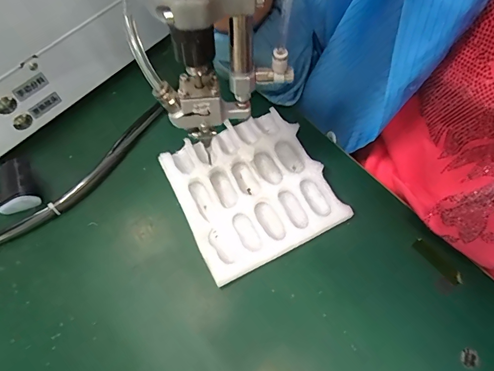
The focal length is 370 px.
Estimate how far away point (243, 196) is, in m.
0.317
